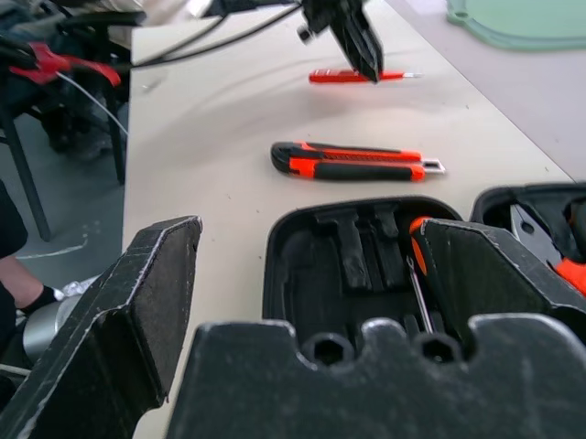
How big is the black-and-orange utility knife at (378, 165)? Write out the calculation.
Actual size ≈ 15.4 cm
Opposite edges: (271, 157), (444, 171)
Apparent size = √((444 - 271)² + (171 - 157)²) = 174 px
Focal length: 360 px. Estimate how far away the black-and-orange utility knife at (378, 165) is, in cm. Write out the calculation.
Depth = focal length · actual size / apparent size = 360 · 15.4 / 174 = 31.9 cm
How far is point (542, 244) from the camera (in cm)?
24.3
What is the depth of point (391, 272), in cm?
24.7
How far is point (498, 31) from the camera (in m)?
0.476
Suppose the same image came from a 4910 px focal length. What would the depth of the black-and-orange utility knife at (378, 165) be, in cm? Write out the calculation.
Depth = focal length · actual size / apparent size = 4910 · 15.4 / 174 = 434.6 cm
